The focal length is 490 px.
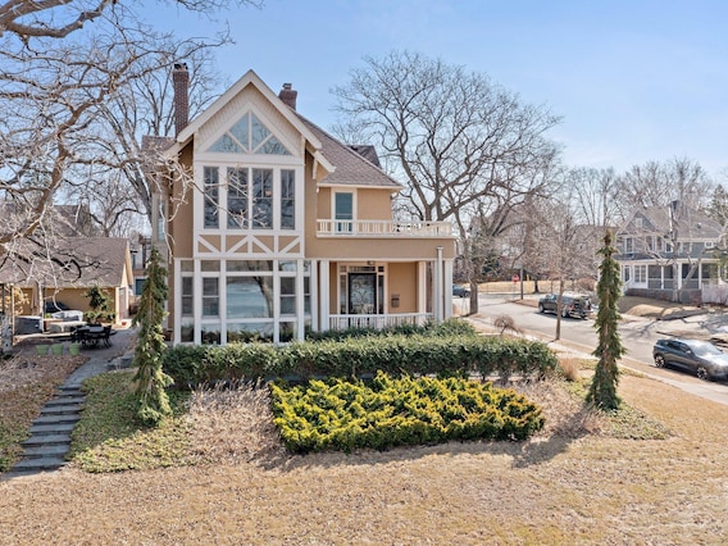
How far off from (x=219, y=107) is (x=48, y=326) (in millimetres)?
16795

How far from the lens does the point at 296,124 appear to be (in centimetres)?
1684

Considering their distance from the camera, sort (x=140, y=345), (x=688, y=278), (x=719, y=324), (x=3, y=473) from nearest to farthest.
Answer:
(x=3, y=473)
(x=140, y=345)
(x=719, y=324)
(x=688, y=278)

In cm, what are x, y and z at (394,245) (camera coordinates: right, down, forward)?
(117, -107, 1913)

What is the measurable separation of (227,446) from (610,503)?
7783mm

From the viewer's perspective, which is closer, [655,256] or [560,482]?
[560,482]

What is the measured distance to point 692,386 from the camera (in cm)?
1856

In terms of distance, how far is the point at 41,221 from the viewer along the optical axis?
9.30 meters

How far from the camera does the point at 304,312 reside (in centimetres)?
1824

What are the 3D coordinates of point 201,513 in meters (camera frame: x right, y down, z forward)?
(-2.74, 4.07, 8.40)

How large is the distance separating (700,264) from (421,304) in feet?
111

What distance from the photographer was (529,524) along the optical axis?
26.2 feet

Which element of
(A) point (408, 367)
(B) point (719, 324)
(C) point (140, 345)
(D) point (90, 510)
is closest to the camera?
(D) point (90, 510)

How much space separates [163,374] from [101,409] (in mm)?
1966

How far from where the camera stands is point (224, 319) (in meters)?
16.9

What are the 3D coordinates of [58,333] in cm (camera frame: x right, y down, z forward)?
(-1475, 294, 2400)

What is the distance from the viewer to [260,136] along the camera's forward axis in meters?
16.9

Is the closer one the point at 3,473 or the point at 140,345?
the point at 3,473

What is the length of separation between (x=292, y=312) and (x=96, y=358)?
7.48 m

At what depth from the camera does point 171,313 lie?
62.9 ft

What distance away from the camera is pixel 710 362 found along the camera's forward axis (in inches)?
786

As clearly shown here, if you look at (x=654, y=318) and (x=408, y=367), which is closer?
(x=408, y=367)

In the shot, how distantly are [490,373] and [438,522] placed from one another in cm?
814
